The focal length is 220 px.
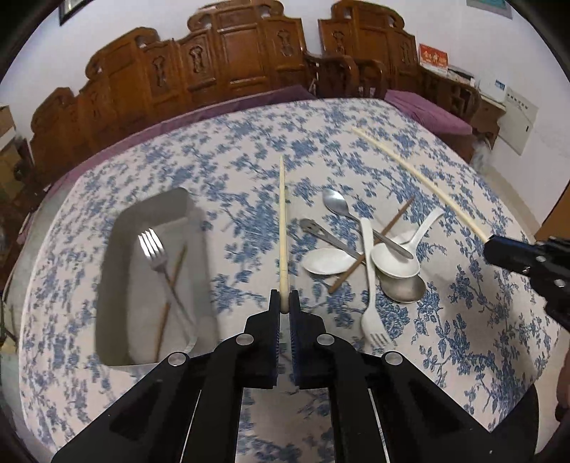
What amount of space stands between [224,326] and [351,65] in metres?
0.813

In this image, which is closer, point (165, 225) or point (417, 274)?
point (417, 274)

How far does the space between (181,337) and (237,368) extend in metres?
0.161

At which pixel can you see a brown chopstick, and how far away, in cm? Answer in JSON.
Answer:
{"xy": [165, 310], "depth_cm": 20.8}

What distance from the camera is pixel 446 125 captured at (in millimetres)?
695

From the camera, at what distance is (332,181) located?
1.027 ft

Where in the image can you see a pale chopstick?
(283, 232)

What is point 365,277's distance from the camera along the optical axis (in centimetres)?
21.8

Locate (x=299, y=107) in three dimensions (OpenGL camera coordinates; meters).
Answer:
(0.040, 0.370, -0.518)

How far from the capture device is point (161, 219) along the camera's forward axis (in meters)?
0.276

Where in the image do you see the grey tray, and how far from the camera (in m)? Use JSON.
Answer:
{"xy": [110, 271], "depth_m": 0.199}

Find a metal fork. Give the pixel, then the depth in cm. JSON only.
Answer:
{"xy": [156, 253], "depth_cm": 25.2}

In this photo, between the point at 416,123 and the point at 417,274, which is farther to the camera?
the point at 416,123

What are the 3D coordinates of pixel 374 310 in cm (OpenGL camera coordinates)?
(8.7, -6.6, -19.1)

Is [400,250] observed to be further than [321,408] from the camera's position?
Yes

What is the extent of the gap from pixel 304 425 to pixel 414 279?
0.177 meters

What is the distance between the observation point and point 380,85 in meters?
0.590

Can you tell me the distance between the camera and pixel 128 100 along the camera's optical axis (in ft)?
2.685

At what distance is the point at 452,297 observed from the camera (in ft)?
0.620

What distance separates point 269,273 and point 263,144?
10.94 inches

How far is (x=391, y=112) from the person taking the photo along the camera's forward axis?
1.618ft
